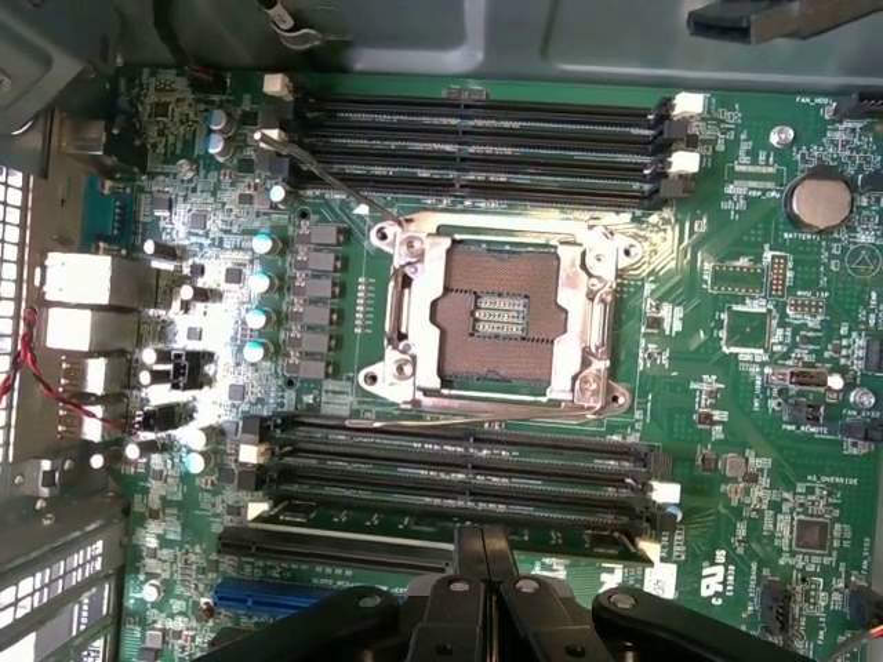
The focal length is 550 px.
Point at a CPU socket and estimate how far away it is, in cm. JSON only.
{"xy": [484, 311], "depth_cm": 20.8}
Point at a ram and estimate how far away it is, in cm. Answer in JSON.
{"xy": [373, 520], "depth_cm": 19.6}
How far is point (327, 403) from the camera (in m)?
0.214
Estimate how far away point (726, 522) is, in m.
0.201
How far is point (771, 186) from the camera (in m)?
0.201
